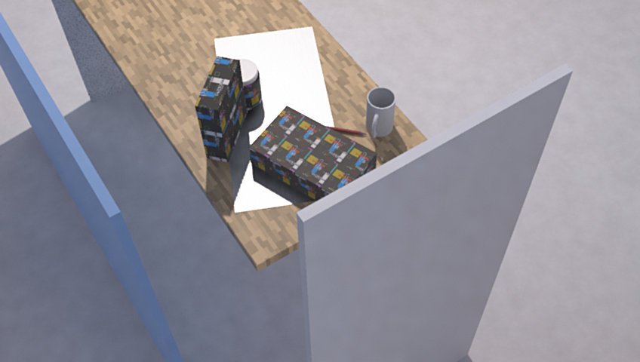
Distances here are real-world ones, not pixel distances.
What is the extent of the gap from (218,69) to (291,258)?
95.4 cm

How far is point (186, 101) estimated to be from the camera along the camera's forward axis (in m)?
2.00

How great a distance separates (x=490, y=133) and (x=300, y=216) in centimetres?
37.7

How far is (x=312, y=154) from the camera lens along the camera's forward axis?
181.0cm

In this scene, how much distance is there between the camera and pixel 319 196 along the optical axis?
179.2cm

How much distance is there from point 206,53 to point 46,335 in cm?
104.8

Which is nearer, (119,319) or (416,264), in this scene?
(416,264)

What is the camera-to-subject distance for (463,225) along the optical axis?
157.9 cm

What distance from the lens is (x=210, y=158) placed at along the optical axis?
6.204ft

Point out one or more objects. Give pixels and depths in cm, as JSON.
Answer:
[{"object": "mug", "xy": [380, 117], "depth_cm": 186.1}]

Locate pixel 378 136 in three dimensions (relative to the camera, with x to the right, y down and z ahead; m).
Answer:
(0.143, -0.109, 1.921)

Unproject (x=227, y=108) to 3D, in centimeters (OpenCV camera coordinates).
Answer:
(-21.0, -16.4, 179.0)

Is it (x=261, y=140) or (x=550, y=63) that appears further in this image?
(x=550, y=63)

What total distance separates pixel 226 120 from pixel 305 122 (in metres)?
0.19

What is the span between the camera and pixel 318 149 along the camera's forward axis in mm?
1818

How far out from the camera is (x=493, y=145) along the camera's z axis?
138.2 cm

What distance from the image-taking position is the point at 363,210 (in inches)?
49.96

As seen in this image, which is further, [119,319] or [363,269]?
[119,319]
